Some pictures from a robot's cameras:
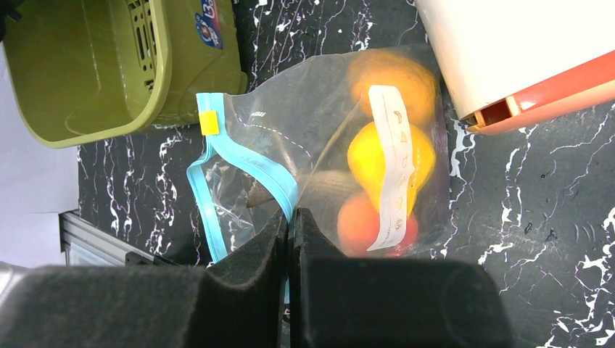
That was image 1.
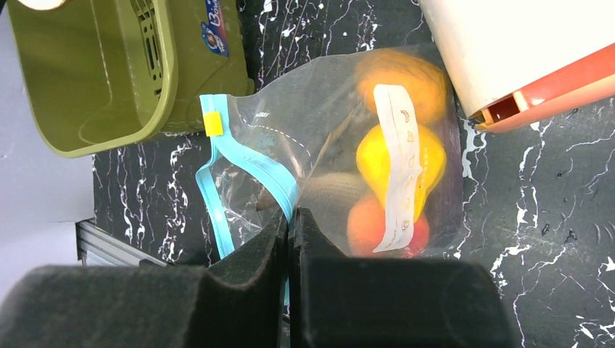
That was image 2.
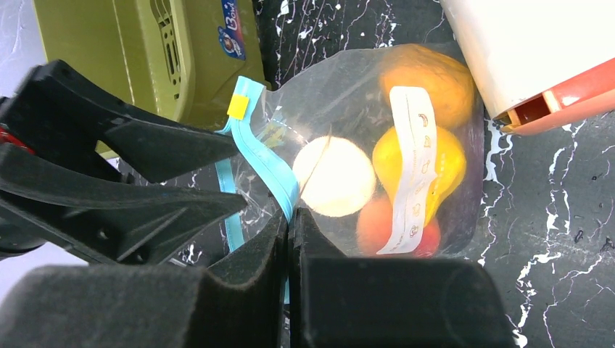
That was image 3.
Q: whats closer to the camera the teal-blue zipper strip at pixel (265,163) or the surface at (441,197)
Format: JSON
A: {"answer": "teal-blue zipper strip at pixel (265,163)"}
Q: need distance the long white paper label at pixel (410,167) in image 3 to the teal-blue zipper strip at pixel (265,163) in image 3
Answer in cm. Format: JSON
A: {"answer_cm": 10.4}
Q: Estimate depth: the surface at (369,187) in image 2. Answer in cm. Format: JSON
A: {"answer_cm": 20.0}
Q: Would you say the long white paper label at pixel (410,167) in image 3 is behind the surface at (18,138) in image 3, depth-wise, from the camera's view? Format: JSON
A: {"answer": true}
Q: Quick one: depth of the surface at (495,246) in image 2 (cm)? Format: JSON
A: {"answer_cm": 34.1}
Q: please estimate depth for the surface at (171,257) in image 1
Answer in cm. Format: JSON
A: {"answer_cm": 57.5}
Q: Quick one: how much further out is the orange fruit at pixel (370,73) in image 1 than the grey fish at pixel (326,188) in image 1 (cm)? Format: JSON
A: {"answer_cm": 5.6}
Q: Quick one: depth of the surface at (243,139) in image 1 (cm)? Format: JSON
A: {"answer_cm": 18.2}
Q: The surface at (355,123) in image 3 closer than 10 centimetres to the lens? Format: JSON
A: {"answer": false}
